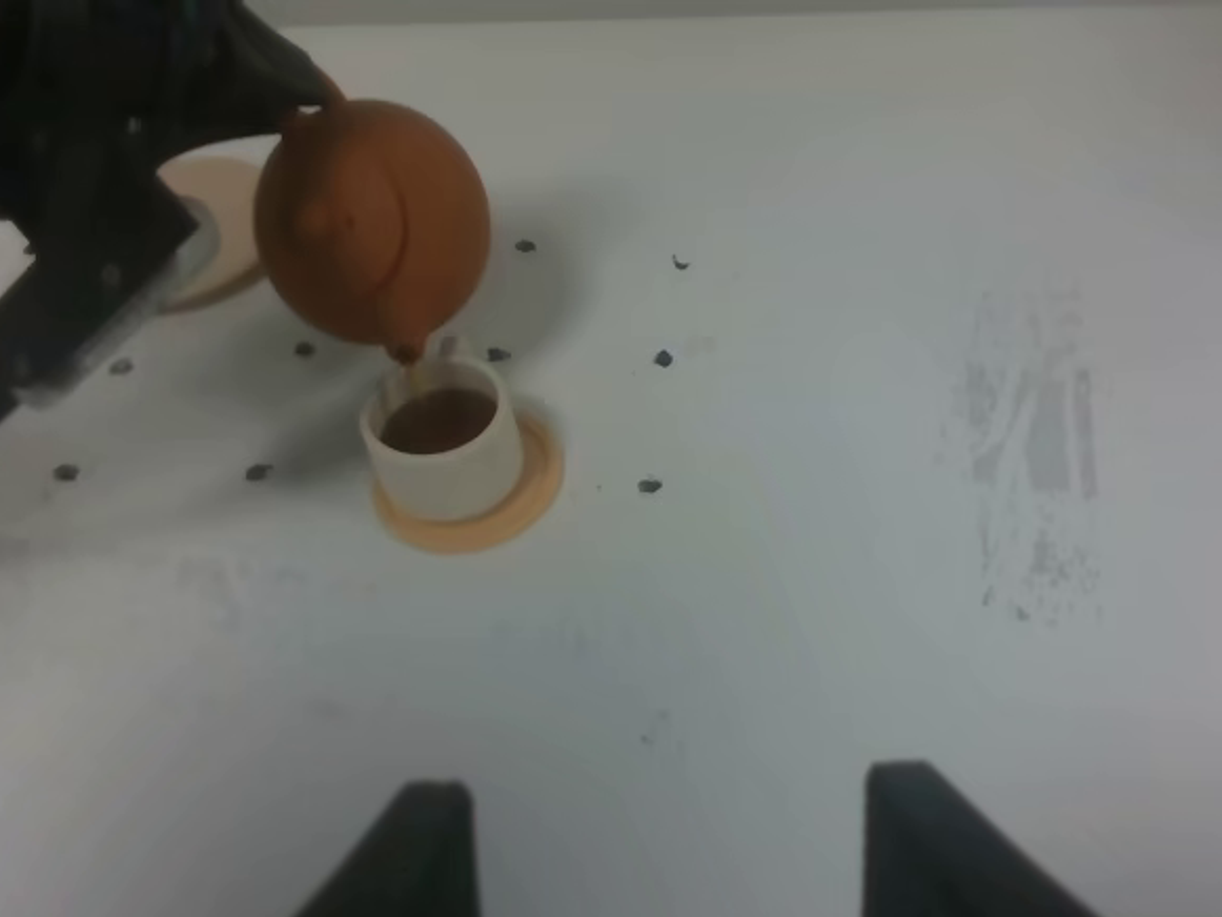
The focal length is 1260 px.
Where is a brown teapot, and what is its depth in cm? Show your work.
Location: (371, 226)
Edge pixels: (266, 169), (480, 276)
Size in the image = sqrt((480 - 266)^2 + (276 - 169)^2) = 239 px
True size ≈ 7.5 cm
Depth = focal length * true size / size in the image = 1260 * 7.5 / 239 = 39.5 cm
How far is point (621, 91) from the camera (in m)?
0.661
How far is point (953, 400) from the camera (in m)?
0.491
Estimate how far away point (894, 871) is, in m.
0.105
